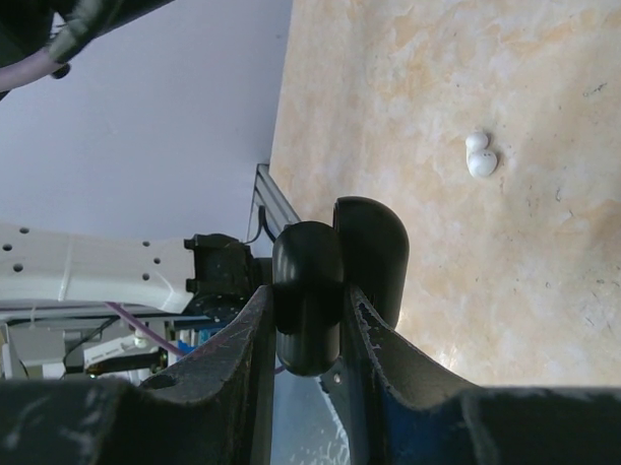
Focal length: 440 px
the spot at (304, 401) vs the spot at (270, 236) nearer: spot at (304, 401)
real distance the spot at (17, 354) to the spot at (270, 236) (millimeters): 506
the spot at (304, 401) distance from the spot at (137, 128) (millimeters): 475
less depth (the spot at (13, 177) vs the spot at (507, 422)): spot at (507, 422)
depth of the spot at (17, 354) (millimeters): 777
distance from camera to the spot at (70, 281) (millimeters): 390
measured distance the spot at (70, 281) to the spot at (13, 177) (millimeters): 381
